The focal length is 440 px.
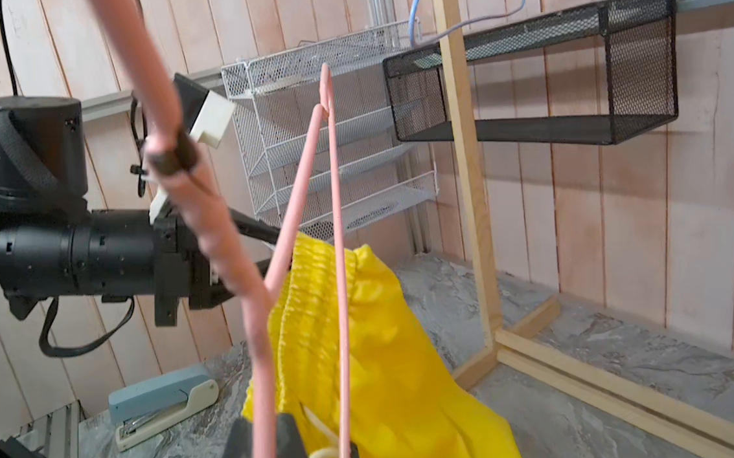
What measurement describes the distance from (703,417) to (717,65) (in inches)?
13.11

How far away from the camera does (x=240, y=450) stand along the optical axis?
81 millimetres

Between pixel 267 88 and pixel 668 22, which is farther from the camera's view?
pixel 267 88

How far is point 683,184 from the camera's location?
61.4 cm

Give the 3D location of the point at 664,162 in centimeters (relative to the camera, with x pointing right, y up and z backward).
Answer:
(34.6, 7.9, -61.9)

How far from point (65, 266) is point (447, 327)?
0.568 meters

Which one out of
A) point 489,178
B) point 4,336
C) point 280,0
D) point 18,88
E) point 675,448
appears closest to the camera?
point 675,448

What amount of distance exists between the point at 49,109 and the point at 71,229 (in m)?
0.072

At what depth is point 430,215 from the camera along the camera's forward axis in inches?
37.96

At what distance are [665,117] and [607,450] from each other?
0.328m

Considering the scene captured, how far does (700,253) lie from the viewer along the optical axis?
628 mm

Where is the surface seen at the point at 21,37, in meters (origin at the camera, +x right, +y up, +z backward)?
(-0.504, 0.263, -0.525)

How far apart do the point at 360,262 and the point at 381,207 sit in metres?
0.511

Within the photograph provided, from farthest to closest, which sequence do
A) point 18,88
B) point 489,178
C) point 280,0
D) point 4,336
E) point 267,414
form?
point 489,178 > point 280,0 > point 4,336 > point 18,88 > point 267,414

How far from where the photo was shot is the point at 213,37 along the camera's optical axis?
68.6 cm

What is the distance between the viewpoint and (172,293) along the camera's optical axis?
25.4cm

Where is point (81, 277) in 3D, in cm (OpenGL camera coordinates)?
(-18.2, -3.0, -24.7)

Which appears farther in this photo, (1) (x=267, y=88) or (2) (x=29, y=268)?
(1) (x=267, y=88)

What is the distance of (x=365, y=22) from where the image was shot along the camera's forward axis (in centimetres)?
84.8

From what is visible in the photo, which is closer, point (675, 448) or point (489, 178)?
point (675, 448)

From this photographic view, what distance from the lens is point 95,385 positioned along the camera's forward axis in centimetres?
67.2

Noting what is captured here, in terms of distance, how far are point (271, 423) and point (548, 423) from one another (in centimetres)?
52.4

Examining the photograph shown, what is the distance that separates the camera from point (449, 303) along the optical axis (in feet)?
2.537
